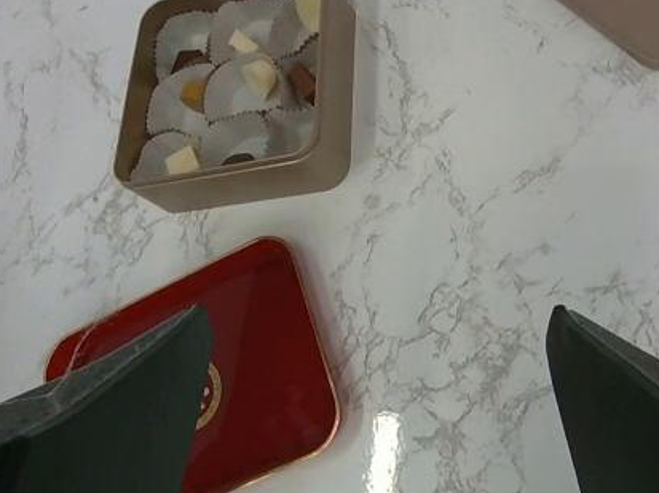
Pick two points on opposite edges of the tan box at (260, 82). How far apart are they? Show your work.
Real span ~ 19.9 cm
Opposite edges: (124, 104), (353, 68)
Apparent span = sqrt((353 - 124)**2 + (104 - 68)**2) = 232 px
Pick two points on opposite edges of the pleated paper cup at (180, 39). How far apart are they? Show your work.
Real span ~ 6.5 cm
Opposite edges: (154, 57), (213, 18)
Apparent span = sqrt((213 - 154)**2 + (57 - 18)**2) = 71 px
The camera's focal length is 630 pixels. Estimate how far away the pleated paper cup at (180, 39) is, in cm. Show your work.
Distance = focal length * real span / apparent span = 630 * 6.5 / 71 = 57.7 cm
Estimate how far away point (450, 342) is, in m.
0.417
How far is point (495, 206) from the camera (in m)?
0.438
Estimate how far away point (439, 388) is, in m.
0.409
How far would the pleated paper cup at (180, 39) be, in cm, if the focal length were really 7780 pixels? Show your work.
Distance = focal length * real span / apparent span = 7780 * 6.5 / 71 = 712.3 cm
